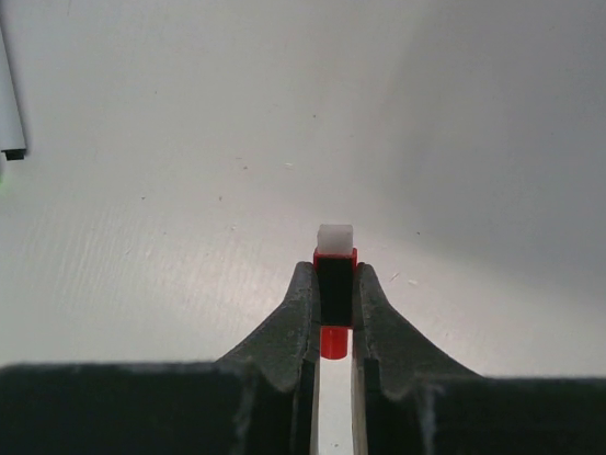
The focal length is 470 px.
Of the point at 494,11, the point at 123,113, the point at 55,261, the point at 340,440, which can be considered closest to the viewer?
the point at 340,440

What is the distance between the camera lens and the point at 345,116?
19.2 centimetres

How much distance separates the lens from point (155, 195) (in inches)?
8.68

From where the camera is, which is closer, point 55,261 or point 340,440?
point 340,440

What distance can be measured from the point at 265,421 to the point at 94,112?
0.215 metres

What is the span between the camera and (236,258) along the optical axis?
216 mm

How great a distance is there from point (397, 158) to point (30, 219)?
0.179 meters

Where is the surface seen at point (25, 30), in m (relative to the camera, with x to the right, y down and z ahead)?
(-0.124, -0.089, 0.221)

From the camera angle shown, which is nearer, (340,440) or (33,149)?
(340,440)

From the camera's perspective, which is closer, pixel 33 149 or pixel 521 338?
pixel 521 338

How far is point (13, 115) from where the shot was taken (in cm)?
22.7

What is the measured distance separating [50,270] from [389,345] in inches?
8.30

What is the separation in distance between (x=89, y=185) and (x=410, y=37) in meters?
0.159

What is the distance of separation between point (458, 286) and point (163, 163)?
0.140m

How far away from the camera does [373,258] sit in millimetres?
200

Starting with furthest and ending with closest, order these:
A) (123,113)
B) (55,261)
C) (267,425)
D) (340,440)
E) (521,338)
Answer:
(55,261) → (123,113) → (521,338) → (340,440) → (267,425)

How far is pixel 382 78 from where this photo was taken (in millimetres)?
186

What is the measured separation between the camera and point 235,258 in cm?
21.6

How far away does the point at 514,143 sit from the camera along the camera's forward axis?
178 mm

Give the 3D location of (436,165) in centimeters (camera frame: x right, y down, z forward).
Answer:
(5.4, -2.5, 18.7)

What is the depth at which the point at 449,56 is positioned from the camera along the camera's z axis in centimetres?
17.8

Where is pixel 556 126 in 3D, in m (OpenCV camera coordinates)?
(0.098, -0.039, 0.173)

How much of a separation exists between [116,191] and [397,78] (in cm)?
13.6
